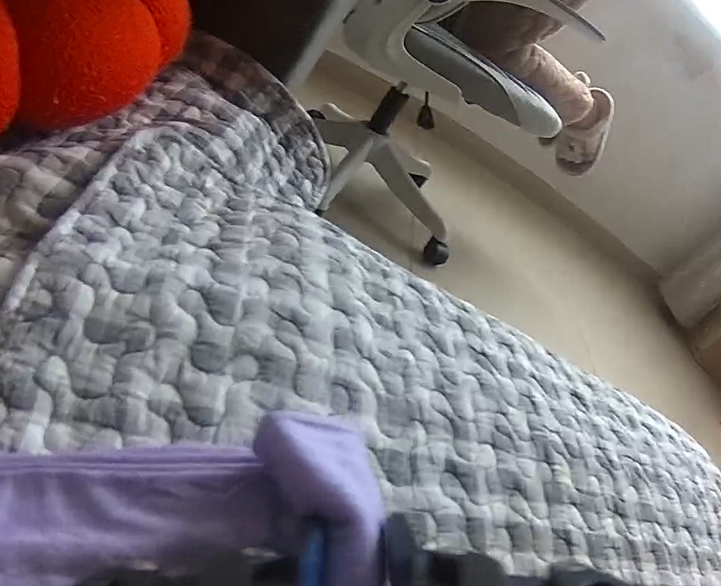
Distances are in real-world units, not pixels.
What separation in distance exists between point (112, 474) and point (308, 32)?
0.441 m

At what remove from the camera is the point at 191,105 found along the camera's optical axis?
1.293 feet

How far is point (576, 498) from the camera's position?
28.2 cm

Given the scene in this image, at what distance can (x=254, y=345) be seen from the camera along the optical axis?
227mm

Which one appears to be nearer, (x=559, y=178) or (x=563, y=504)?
(x=563, y=504)

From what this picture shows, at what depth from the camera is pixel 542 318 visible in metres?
1.468

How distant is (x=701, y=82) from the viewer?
1733 mm

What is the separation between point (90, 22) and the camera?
265 millimetres

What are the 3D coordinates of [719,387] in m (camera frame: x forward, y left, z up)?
(2.036, -1.612, -0.344)

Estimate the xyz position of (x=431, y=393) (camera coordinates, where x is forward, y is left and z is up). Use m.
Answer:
(0.282, -0.037, -0.052)

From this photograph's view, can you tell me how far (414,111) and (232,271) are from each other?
1891 mm

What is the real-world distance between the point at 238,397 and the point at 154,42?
0.246 meters

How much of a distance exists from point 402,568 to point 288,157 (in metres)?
0.446

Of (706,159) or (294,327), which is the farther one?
(706,159)

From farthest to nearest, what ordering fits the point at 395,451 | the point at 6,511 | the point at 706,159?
the point at 706,159 → the point at 395,451 → the point at 6,511

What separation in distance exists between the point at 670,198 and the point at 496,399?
7.137 feet

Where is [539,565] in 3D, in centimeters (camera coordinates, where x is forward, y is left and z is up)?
(22.7, -8.7, -12.7)

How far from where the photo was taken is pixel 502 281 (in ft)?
4.894

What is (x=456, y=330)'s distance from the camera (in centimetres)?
33.9

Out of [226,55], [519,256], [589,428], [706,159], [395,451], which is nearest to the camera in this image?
[395,451]

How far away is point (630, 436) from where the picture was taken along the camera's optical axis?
14.70 inches

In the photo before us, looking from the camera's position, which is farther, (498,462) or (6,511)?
(498,462)

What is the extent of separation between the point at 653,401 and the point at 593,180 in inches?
37.55
